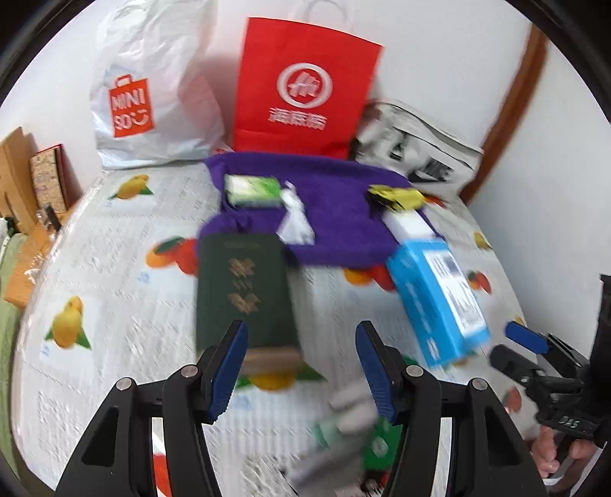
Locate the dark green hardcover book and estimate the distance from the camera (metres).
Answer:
(244, 290), 0.178 metres

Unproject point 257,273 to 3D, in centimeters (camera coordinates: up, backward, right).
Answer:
(-0.6, -19.0, -3.7)

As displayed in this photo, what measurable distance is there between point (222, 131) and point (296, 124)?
0.459 ft

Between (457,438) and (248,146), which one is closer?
(457,438)

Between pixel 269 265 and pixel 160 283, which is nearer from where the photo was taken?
pixel 269 265

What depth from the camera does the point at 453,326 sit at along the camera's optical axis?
21.1 cm

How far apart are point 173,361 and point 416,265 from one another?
27.9 cm

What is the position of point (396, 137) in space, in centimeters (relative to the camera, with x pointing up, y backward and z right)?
(26.2, -40.0, 19.4)

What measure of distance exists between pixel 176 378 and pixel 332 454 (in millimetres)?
166

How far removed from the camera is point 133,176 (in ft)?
1.023

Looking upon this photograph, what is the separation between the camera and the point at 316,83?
12.02 inches

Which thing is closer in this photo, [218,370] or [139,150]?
[218,370]

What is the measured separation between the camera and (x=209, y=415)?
60mm

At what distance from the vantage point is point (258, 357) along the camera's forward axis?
0.496ft

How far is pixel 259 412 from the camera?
177 millimetres

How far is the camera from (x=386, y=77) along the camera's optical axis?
1.257 feet

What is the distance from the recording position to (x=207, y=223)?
24.1cm

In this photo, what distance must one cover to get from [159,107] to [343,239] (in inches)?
13.16
